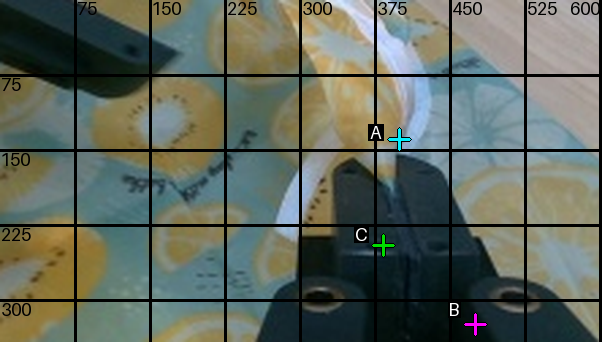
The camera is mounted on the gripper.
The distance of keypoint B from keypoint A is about 5.4 centimeters.
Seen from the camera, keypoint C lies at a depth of 8.1 centimeters.
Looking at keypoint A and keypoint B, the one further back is keypoint A.
